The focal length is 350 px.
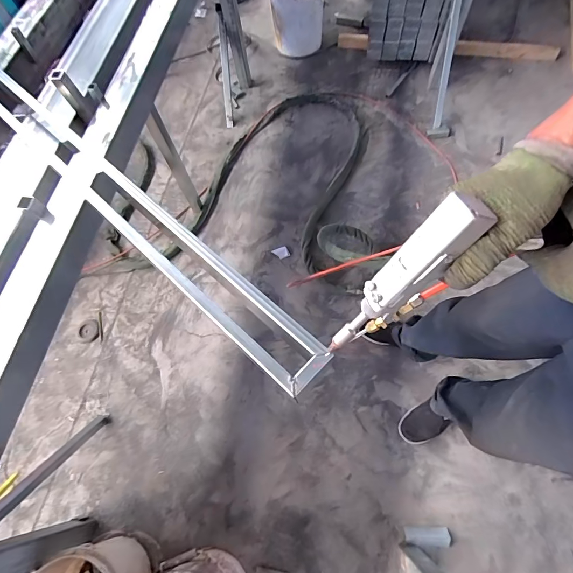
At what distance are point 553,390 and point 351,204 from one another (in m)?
1.170

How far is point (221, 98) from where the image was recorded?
193.9cm

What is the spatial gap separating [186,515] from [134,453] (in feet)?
0.880

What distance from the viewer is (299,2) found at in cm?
179.0

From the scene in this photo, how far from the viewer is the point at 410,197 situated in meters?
1.588

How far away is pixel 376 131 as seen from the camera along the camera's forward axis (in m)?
1.791

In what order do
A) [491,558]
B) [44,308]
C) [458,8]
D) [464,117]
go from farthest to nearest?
[464,117] → [458,8] → [491,558] → [44,308]

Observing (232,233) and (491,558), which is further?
(232,233)

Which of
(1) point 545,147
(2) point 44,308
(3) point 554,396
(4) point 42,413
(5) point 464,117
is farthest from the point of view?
(5) point 464,117

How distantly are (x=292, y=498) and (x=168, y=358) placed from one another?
2.158 ft

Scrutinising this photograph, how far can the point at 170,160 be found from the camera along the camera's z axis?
1.456 meters

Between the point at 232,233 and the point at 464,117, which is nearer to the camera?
the point at 232,233

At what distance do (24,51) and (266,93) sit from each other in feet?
4.013

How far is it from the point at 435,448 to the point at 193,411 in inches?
33.22

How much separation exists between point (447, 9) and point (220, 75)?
45.84 inches

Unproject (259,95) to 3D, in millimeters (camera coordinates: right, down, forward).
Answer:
(-151, -1060, 1937)

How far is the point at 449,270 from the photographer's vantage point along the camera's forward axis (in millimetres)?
323

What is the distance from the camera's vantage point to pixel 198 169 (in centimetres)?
171.5

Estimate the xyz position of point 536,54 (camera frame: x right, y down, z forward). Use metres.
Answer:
(1.367, -1.270, 1.907)

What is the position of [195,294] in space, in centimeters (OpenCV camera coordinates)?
(-13.8, 1.3, 53.0)

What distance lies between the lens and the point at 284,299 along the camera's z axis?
1432 mm

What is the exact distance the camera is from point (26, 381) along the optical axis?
2.146 ft

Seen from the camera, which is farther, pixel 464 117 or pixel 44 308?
pixel 464 117
